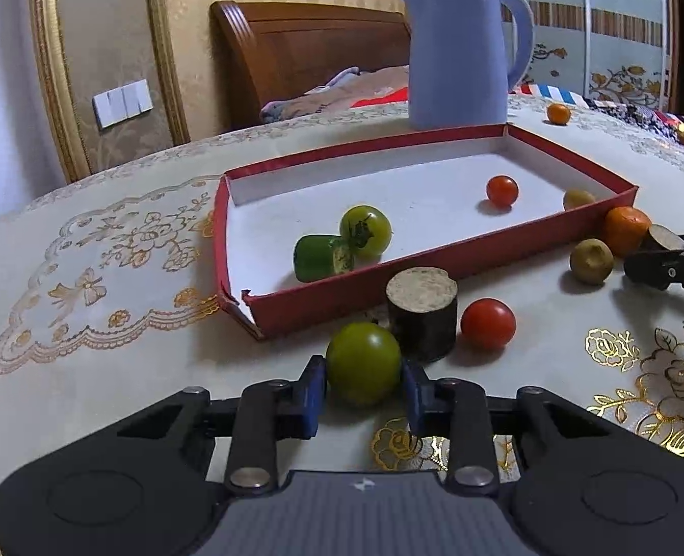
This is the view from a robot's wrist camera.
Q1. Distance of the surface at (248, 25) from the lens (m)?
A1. The surface at (248, 25) lies at roughly 1.082 m from the camera.

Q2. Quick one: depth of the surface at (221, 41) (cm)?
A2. Seen from the camera, the surface at (221, 41) lies at a depth of 107.8 cm.

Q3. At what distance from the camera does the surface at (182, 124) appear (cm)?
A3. The range from the camera to the surface at (182, 124) is 99.6 cm.

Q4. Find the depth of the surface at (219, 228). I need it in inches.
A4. The z-distance from the camera to the surface at (219, 228) is 9.8 in.

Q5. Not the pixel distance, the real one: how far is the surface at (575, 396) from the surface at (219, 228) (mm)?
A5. The estimated distance from the surface at (219, 228) to the surface at (575, 396) is 233 mm.

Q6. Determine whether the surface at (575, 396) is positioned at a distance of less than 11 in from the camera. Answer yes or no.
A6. yes

